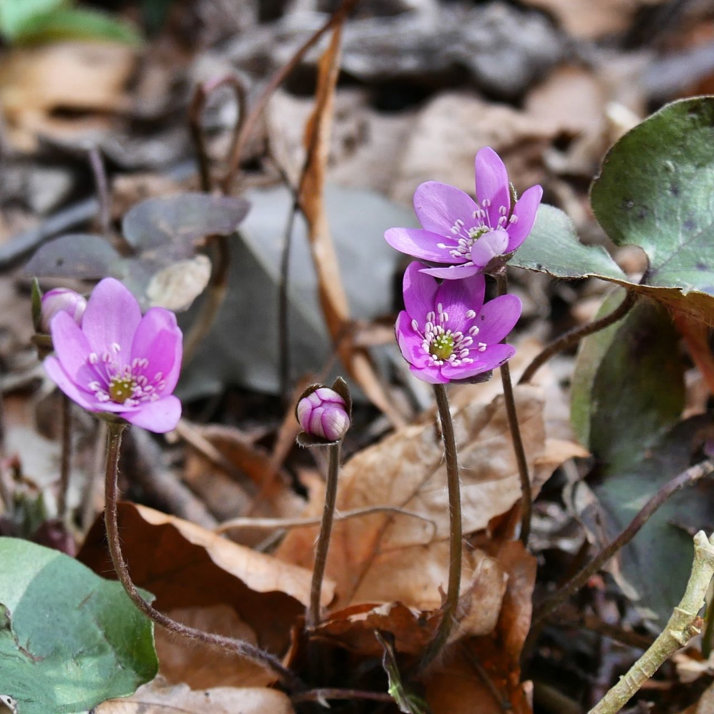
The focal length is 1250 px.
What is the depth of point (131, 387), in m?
0.22
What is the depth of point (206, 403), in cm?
36.6
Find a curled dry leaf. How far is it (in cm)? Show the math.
Pixel: (206, 573)
Endpoints: (91, 530), (326, 602)
Apparent size = √((326 − 91)² + (602 − 530)²) = 246 px
True size ≈ 5.2 cm
Depth = focal length × true size ÷ apparent size = 1250 × 5.2 ÷ 246 = 26.4 cm
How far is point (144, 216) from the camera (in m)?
0.29
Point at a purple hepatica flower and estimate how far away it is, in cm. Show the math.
Pixel: (120, 357)
Endpoints: (64, 312), (177, 422)
Apparent size = √((177 − 64)² + (422 − 312)²) = 158 px
True size ≈ 2.7 cm
Depth = focal length × true size ÷ apparent size = 1250 × 2.7 ÷ 158 = 21.4 cm
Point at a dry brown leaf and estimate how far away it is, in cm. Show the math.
Pixel: (423, 492)
Endpoints: (329, 575), (541, 406)
Apparent size = √((541 − 329)² + (575 − 406)²) = 271 px
True size ≈ 5.9 cm
Depth = focal length × true size ÷ apparent size = 1250 × 5.9 ÷ 271 = 27.2 cm
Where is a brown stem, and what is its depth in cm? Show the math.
Pixel: (453, 530)
Endpoints: (436, 656), (445, 388)
Apparent size = √((445 − 436)² + (656 − 388)²) = 268 px
True size ≈ 4.8 cm
Depth = focal length × true size ÷ apparent size = 1250 × 4.8 ÷ 268 = 22.4 cm
